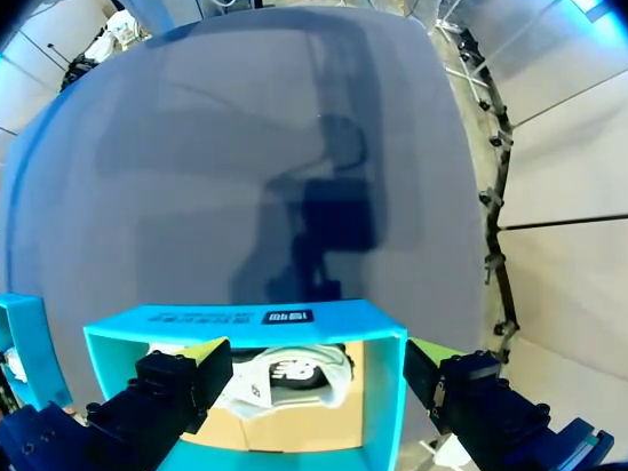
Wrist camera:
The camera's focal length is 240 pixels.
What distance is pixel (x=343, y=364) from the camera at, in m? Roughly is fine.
0.24 m.
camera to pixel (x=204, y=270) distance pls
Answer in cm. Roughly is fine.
33 cm.
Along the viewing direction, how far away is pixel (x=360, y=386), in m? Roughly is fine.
0.32 m.
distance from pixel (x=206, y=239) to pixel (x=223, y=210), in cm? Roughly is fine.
5 cm.
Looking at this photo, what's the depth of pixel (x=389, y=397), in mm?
217 mm.
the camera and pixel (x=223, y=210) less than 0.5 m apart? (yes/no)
Yes.
